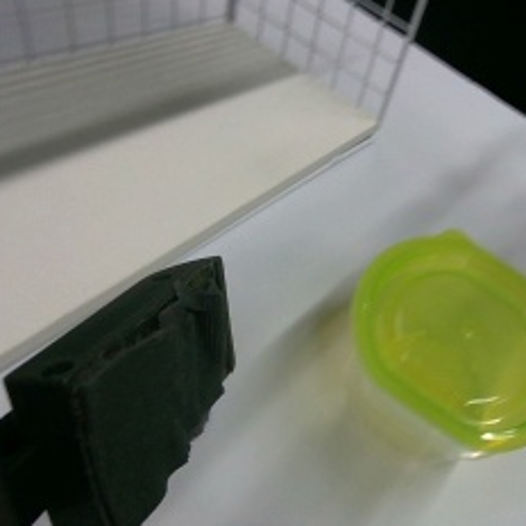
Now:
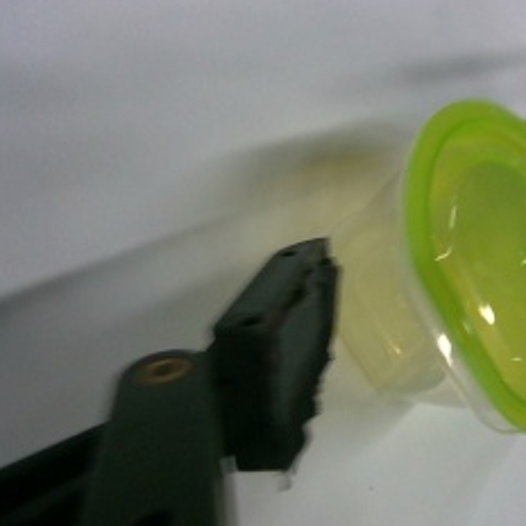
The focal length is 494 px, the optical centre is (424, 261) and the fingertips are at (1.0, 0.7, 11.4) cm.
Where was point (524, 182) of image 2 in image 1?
[455, 274]
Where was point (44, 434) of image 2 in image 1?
out of view
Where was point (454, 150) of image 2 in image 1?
[390, 284]
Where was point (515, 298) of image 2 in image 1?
[469, 362]
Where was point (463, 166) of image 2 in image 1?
[398, 289]
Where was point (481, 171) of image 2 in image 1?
[415, 284]
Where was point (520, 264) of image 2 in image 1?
[465, 338]
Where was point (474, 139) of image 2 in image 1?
[404, 267]
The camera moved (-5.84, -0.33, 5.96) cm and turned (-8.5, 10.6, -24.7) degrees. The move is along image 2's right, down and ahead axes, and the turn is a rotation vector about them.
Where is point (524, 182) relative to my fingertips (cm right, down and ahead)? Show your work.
Same point in image 1: (455, 274)
Lens distortion: small
Without the rotation = (455, 274) rotated by (8.5, -10.6, 24.7) degrees = (373, 195)
Disparity in x = 373 - 524 = -151 px
Pixels from centre = 373 - 424 = -51 px
Depth = (focal length * move right - pixels from centre * move ahead) / disparity = (494 * (-5.84) - (-51) * 5.96) / (-151) = (-2884.96 - (-303.96)) / (-151) = -2581 / (-151) = 17.1 cm
Right of the camera = (x - centre x) * depth / focal length = (524 - 424) * 17.1 / 494 = 3.5 cm
Down from the camera = (y - centre y) * depth / focal length = (182 - 261) * 17.1 / 494 = -2.7 cm
From the fingertips = (right, down, depth) - fingertips = (3.5, -2.7, 17.1) - (1.0, 0.7, 11.4) = (2.5, -3.4, 5.7) cm
If I closed now, would that point be between the fingertips? no
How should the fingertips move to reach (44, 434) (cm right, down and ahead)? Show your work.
Same point in image 1: out of view, so can't triangulate
Estimated depth: about 10.6 cm
Right of the camera: about -8.3 cm
Down from the camera: about 3.8 cm
From the fingertips = (right, down, depth) - fingertips = (-8.3, 3.8, 10.6) - (1.0, 0.7, 11.4) = (-9.3, 3.1, -0.8) cm
If I closed now, would that point be between the fingertips? no
